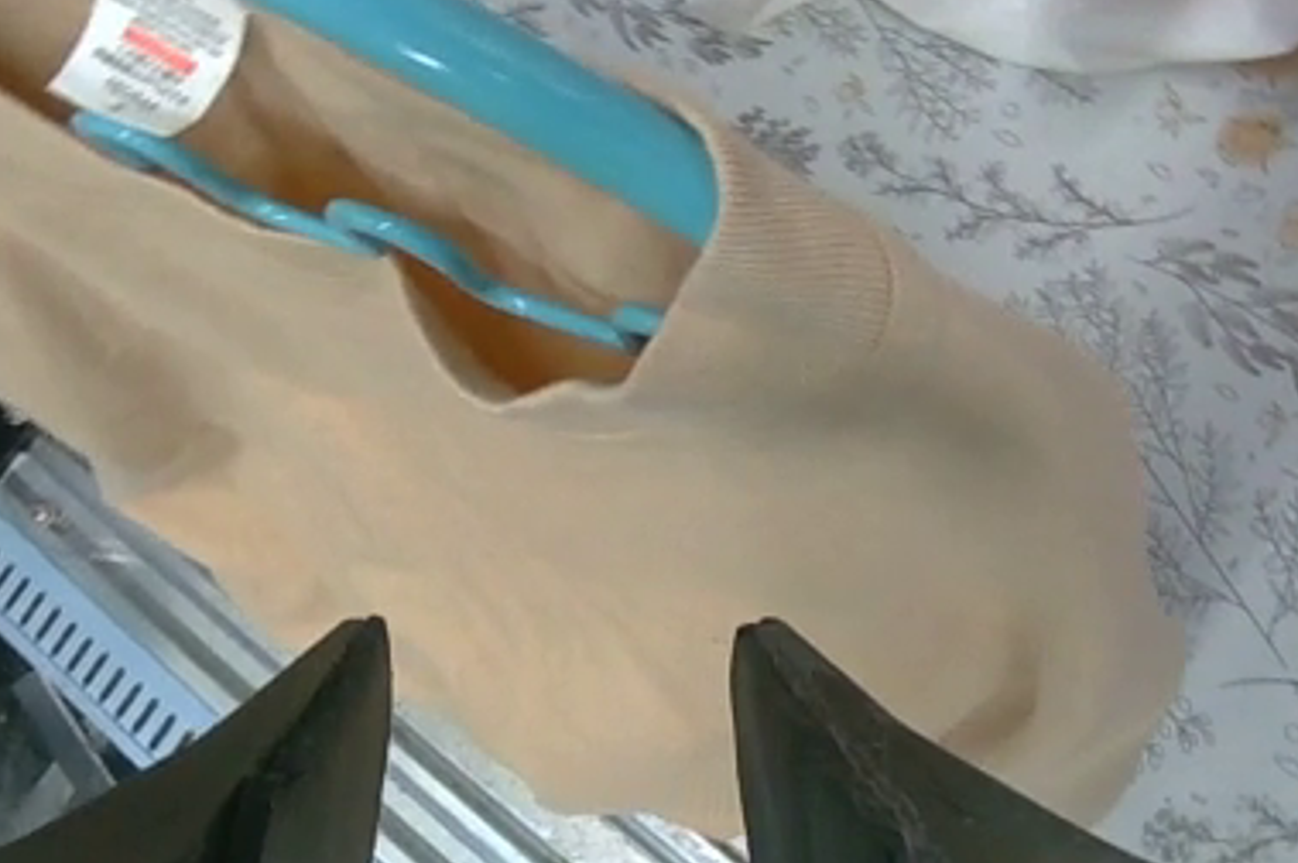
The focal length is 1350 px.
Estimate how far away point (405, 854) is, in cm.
52.4
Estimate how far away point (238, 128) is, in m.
0.22
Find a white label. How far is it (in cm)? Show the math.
Location: (155, 56)
Edge pixels: (91, 20), (227, 75)
Apparent size = sqrt((227 - 91)^2 + (75 - 20)^2) = 147 px
Real size ≈ 2.3 cm
Distance from the camera = focal length * real size / apparent size = 1350 * 2.3 / 147 = 21.1 cm
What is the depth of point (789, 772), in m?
0.11
